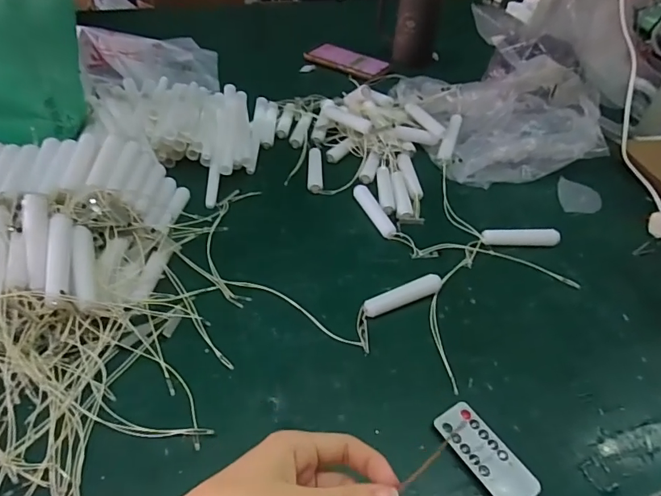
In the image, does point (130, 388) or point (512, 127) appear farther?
point (512, 127)

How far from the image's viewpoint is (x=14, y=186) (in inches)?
17.93

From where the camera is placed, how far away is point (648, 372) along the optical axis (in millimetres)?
443

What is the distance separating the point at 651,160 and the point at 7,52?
1001 millimetres

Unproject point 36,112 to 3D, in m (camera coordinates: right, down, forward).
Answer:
(-0.368, -0.169, 0.553)

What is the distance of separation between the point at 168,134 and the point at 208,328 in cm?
27.7

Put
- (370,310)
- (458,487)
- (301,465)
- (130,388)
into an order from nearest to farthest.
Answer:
1. (301,465)
2. (458,487)
3. (130,388)
4. (370,310)

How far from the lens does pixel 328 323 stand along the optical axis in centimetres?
45.2

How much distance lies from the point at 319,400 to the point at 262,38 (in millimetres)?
878

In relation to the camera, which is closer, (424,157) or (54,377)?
(54,377)

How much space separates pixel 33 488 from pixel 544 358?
449 mm

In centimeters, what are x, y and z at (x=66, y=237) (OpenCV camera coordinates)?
(-25.0, -1.0, 42.0)

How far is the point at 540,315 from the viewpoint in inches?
19.03

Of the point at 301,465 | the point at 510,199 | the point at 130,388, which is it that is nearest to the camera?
the point at 301,465

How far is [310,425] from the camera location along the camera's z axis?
1.240ft

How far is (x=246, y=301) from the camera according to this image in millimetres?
464

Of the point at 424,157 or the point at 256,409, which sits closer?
the point at 256,409

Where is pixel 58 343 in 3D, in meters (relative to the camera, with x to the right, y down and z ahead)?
(-0.243, 0.085, 0.397)

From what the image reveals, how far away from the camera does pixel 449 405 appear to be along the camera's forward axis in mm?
395

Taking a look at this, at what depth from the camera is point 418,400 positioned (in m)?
0.40

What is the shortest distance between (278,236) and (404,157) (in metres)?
0.23

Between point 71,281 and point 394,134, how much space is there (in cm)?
45.9

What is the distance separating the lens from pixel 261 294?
1.547 ft
